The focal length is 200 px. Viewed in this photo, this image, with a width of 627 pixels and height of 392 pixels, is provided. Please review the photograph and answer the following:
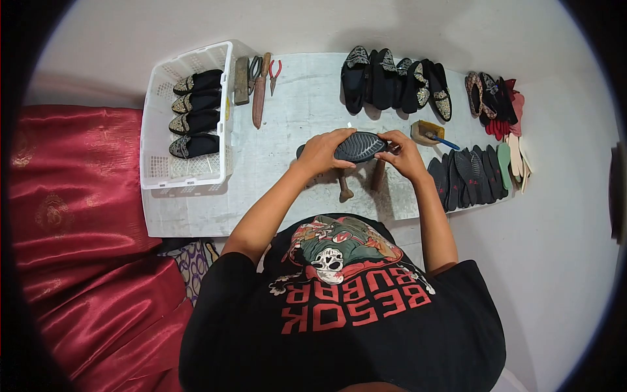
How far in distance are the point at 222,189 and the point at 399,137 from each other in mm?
596

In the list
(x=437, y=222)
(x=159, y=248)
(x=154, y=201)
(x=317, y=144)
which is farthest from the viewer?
(x=159, y=248)

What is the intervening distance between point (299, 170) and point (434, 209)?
329 millimetres

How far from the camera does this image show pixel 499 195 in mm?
718

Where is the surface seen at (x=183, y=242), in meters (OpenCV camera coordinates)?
(-0.841, 0.302, 1.021)

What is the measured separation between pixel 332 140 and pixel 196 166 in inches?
20.17

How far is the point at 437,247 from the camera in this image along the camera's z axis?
0.380m

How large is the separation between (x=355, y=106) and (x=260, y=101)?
338 mm

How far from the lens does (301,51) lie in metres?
0.625

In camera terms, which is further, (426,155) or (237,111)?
(426,155)

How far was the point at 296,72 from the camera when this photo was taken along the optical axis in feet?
2.141

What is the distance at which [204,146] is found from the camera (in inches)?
24.80

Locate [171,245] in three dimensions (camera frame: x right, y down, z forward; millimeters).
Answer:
(-855, 297, 908)

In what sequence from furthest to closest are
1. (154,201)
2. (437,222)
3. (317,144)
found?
(154,201)
(317,144)
(437,222)

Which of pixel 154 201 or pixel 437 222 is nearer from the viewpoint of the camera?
pixel 437 222

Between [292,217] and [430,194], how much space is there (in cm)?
46.8

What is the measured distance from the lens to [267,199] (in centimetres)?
42.6

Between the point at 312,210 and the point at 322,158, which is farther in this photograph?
the point at 312,210

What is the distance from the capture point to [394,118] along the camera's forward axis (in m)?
0.694

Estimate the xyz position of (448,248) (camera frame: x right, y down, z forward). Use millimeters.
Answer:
(294, 123, 371)

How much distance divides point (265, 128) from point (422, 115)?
615mm

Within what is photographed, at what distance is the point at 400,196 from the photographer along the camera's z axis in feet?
2.360

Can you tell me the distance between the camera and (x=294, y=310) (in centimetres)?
19.7
